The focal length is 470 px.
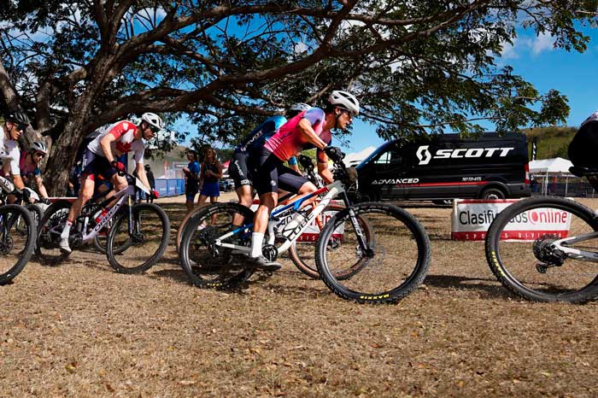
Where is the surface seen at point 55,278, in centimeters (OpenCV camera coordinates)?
(-272, 89, 525)

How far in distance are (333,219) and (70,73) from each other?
10.3 metres

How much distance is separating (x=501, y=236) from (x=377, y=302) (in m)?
1.31

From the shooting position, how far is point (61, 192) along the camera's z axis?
409 inches

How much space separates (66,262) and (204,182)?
4.60 metres

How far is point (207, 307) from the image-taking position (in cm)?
406

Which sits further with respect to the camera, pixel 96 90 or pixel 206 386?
pixel 96 90

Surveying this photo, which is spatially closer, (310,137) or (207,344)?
(207,344)

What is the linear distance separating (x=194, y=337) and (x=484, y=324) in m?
2.12

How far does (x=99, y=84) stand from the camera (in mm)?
10312

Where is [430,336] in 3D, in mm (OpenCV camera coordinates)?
(912, 953, 3238)

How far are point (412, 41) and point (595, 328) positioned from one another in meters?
6.87

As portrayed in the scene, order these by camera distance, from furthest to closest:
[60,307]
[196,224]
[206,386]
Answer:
[196,224] > [60,307] > [206,386]

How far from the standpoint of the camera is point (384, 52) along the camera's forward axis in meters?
9.89

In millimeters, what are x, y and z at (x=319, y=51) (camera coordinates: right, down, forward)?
(360, -2534, 8062)

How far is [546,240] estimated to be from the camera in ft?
14.0

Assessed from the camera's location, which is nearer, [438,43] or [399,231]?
[399,231]

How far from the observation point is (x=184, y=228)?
16.2ft

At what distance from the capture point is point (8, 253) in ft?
17.4

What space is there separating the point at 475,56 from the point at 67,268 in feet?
27.1

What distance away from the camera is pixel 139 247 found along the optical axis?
227 inches

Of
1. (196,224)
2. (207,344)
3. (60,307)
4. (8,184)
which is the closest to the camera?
(207,344)

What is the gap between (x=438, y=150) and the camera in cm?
1670
